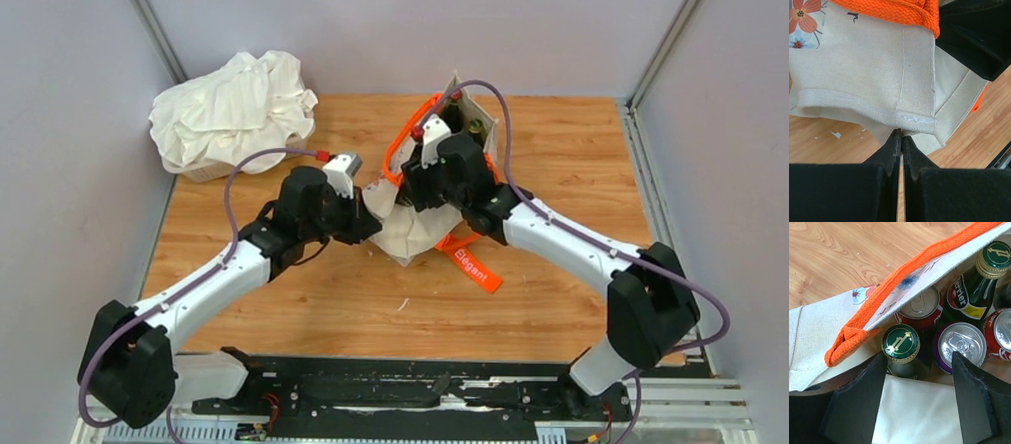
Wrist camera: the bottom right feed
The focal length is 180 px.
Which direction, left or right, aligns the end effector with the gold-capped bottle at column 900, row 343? Left
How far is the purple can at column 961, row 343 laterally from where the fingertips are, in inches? Right: 1.8 in
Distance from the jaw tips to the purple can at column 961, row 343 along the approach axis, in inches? 1.6 in
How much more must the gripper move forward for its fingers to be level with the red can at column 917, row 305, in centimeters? 7.4 cm
